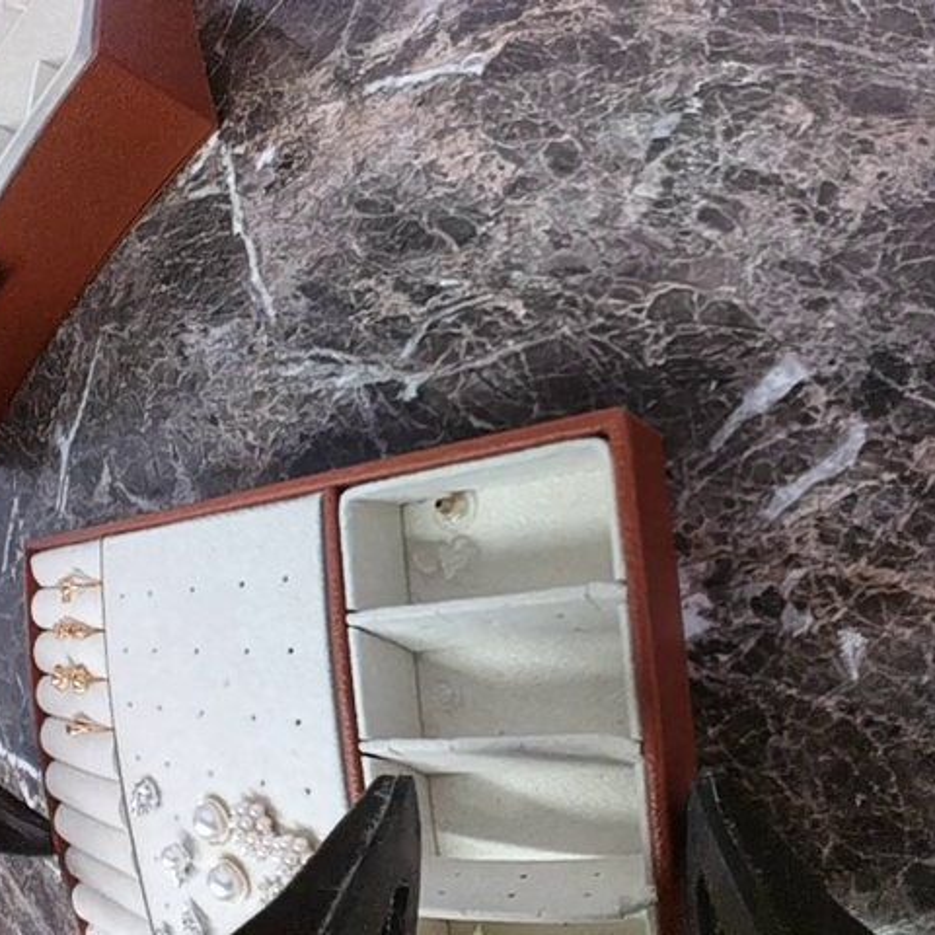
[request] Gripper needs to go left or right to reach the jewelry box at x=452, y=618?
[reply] left
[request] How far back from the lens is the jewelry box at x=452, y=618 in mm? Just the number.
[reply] 112
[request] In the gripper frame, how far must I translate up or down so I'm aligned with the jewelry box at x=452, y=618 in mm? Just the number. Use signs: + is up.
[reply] 15
